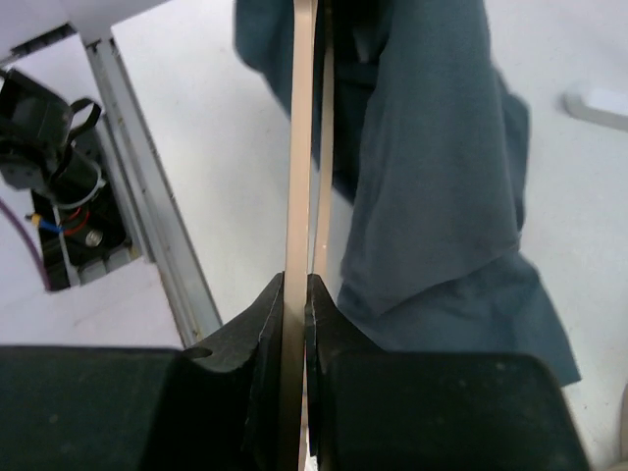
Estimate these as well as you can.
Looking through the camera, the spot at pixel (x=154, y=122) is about 50 centimeters away.
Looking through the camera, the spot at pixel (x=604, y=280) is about 35 centimeters away.
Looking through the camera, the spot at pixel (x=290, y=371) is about 10 centimeters away.
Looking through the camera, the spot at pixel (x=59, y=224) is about 44 centimeters away.
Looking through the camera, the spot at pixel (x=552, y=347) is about 32 centimeters away.
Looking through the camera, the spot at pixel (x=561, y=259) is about 36 centimeters away.
